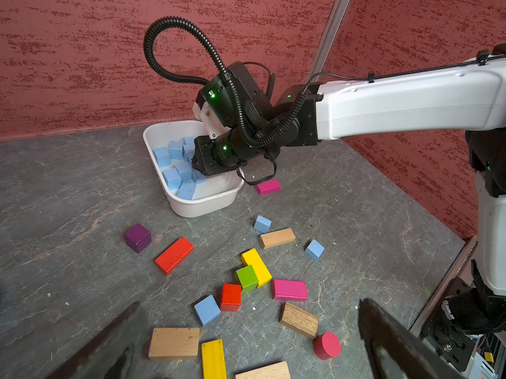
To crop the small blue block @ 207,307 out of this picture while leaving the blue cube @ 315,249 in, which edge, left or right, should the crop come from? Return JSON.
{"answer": "left"}
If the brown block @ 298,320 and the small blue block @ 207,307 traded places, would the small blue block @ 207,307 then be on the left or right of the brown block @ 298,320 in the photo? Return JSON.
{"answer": "right"}
